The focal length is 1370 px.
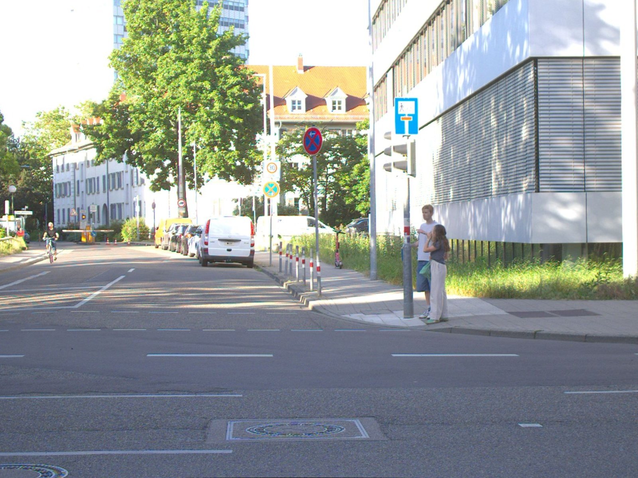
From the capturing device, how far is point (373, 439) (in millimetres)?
9721

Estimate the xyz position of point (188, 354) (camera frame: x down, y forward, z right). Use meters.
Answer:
(1.40, 16.55, -1.58)

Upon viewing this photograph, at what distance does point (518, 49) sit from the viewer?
3445 cm

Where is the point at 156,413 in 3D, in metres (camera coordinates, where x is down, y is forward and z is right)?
(1.43, 11.26, -1.34)

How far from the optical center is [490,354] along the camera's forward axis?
16908mm

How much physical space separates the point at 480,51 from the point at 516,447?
32299 mm

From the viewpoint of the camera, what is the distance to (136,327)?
823 inches

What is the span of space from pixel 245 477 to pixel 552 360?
848 cm

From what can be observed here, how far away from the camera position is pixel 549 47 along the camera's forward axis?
103 ft

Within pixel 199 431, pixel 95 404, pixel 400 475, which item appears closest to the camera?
pixel 400 475

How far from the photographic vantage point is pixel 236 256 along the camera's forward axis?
4791cm

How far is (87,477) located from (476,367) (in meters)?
7.40

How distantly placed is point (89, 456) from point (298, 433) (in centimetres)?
172

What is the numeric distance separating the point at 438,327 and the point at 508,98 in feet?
54.3

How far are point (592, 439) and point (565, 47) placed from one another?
22845mm

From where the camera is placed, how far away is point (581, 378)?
1386 centimetres

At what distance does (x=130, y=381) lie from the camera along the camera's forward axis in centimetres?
1355

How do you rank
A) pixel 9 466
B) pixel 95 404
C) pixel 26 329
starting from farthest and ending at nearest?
pixel 26 329 → pixel 95 404 → pixel 9 466

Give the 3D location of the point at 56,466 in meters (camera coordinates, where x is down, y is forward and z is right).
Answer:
(1.44, 8.70, -1.67)

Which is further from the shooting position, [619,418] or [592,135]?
[592,135]

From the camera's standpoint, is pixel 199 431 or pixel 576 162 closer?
pixel 199 431

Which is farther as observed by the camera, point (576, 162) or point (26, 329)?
point (576, 162)

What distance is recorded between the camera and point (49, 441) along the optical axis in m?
9.63
